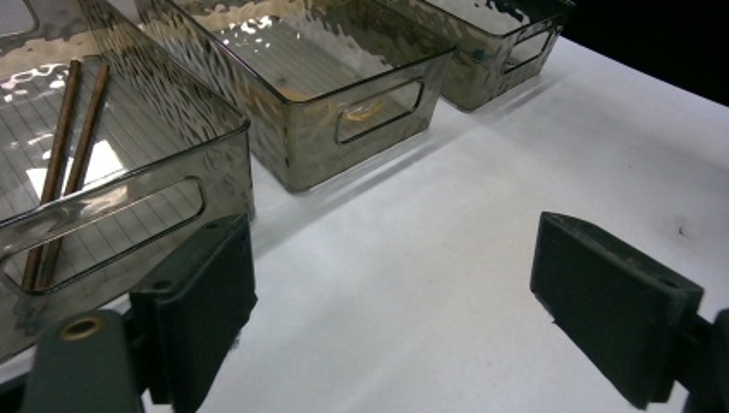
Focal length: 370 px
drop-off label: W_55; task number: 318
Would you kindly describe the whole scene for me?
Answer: Three see-through, grey-tinted plastic bins with rippled sides and cut-out handles stand in a row on a white surface. The bin on the left holds two thin brown sticks that look like chopsticks. Two dark gripper jaws are open in the foreground, and the top right corner of the view is black.
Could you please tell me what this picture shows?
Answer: It shows a robot gripper's two dark jaws over a white surface, with a row of clear, smoky-tinted plastic bins behind them.
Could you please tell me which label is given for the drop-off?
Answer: The drop-off label is W_55.
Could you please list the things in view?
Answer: There are three tinted clear plastic bins, two thin brown sticks, a white surface and two dark gripper jaws.
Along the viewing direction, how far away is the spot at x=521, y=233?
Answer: Roughly 267 millimetres.
